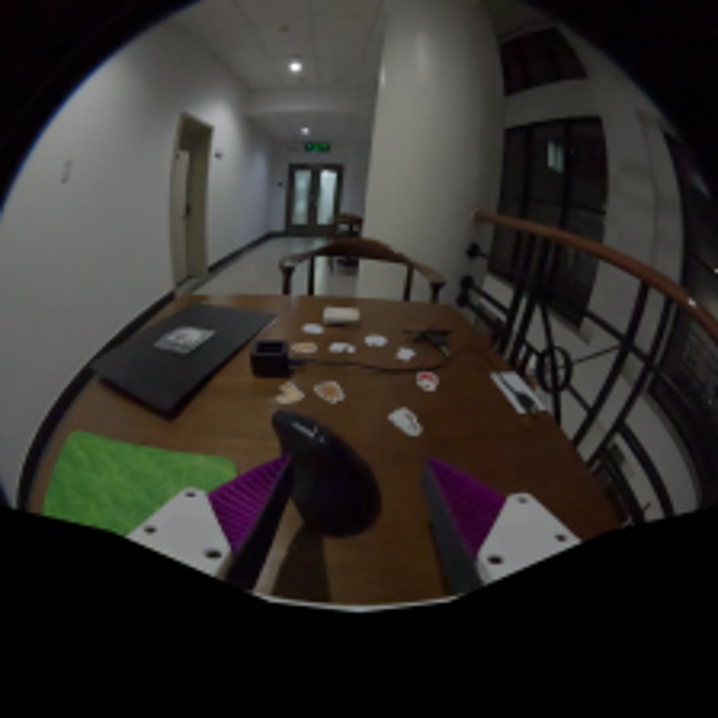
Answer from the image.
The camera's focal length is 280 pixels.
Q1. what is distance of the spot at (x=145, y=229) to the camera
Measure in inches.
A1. It's 65.6 inches away.

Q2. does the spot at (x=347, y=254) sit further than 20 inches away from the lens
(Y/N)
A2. Y.

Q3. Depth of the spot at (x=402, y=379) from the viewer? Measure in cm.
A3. 38.5 centimeters from the camera.

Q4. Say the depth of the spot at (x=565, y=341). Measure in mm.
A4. Estimated at 3140 millimeters.

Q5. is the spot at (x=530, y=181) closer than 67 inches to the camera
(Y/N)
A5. N.

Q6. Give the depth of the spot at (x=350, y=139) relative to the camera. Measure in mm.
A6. The spot at (x=350, y=139) sits about 4886 millimeters away.

